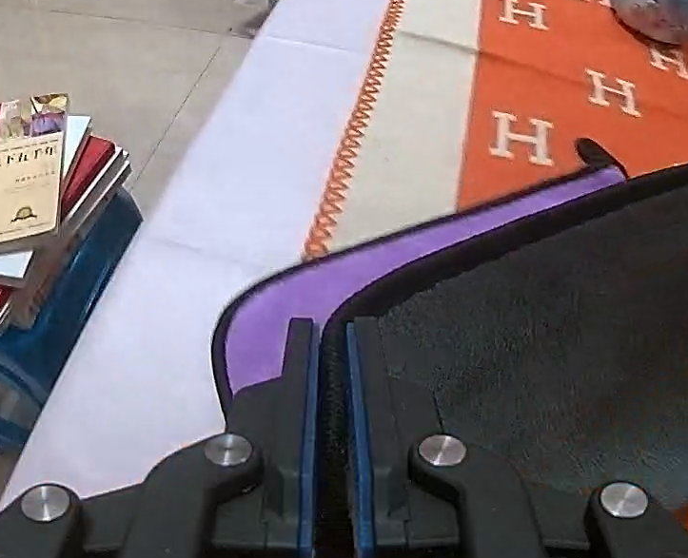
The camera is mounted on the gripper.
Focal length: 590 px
Camera-to-spot at pixel 411,243 range? Tell me briefly.

Somewhere near 0.324 m.

Does the spot at pixel 657,162 sit beyond the 0.2 m mark from the camera? True or false?

True.

Estimate, in the real 3D scene, the distance from the spot at pixel 74,267 to the spot at pixel 442,549. Tell me briefly.

Close to 0.623 m.

